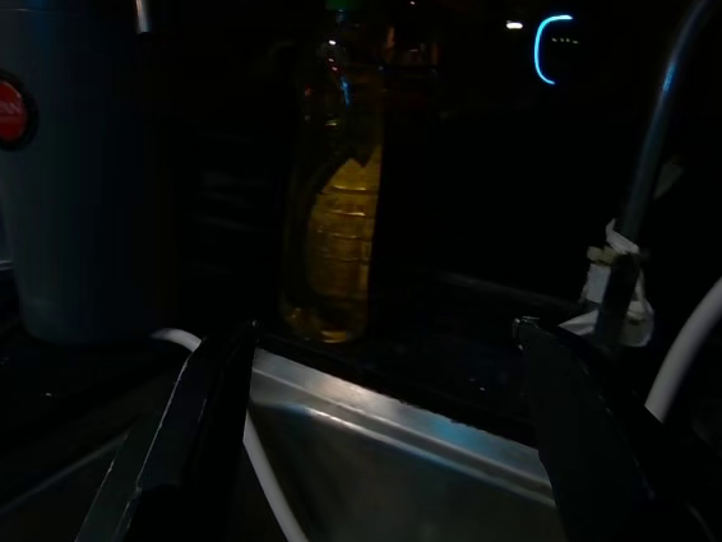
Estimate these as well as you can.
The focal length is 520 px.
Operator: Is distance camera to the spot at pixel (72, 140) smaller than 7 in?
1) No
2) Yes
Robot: 1)
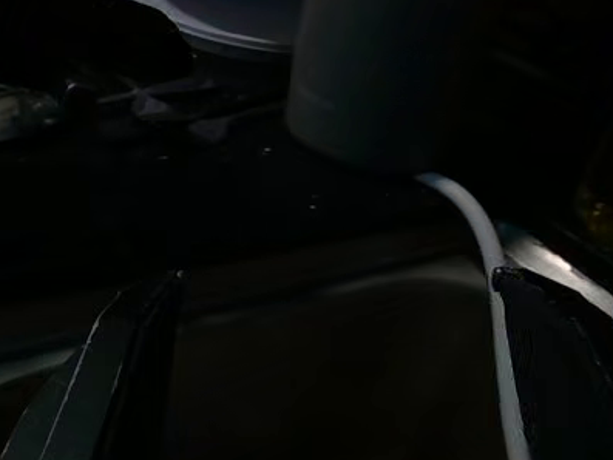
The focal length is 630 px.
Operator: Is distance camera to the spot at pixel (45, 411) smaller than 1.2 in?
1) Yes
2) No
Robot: 2)
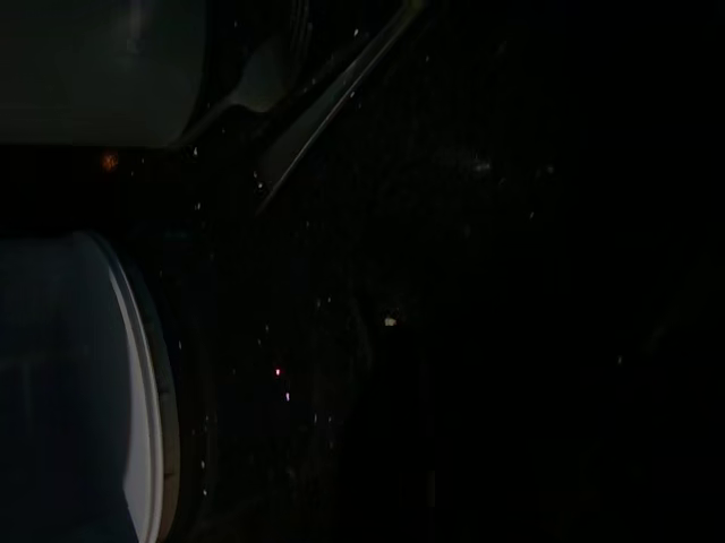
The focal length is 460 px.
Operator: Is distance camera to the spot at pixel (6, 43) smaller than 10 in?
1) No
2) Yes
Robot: 2)
